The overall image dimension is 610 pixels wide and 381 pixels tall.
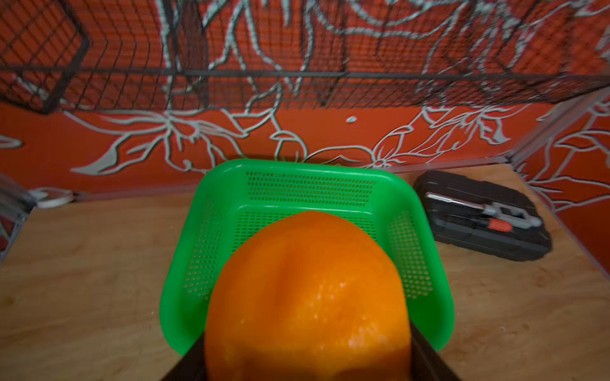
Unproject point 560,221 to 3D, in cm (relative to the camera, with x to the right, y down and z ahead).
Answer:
(68.7, 9.8, 58.5)

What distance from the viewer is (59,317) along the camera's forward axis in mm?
305

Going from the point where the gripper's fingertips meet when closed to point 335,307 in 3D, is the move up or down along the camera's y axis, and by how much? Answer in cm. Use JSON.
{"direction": "up", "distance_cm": 2.0}

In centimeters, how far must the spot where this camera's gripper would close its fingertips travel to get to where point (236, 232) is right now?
33.7

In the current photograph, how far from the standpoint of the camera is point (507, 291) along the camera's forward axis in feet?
1.34

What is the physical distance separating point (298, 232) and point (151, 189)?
49.5cm

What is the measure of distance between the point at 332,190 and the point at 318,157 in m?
0.10

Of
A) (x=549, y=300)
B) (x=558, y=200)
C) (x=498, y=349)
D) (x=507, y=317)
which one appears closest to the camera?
(x=498, y=349)

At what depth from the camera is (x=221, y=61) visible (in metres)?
0.29

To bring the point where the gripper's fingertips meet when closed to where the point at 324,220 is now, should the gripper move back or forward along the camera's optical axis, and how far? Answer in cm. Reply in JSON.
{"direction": "back", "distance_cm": 1.7}

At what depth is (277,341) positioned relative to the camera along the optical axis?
53 mm

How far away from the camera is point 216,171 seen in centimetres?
36.0

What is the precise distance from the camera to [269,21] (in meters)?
0.27

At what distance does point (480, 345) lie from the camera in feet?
1.16

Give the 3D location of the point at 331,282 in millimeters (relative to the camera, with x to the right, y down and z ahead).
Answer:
(6, 26, 60)

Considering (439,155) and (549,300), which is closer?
(549,300)

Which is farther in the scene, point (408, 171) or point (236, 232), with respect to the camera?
point (408, 171)

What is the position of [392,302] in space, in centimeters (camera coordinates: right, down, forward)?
(2.4, 3.2, 6.2)

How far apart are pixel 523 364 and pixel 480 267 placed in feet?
0.47

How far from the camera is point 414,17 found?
0.30 m

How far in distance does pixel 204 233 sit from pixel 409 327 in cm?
32.7

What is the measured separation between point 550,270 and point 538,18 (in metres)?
0.45

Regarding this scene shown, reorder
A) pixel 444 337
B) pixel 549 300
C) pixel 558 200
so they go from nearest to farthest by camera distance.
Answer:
pixel 444 337 < pixel 549 300 < pixel 558 200

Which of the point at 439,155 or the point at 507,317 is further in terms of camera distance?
the point at 439,155

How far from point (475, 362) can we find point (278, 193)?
1.360ft

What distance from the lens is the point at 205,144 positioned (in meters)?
0.40

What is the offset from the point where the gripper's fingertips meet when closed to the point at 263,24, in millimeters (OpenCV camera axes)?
(-59, -240, 178)
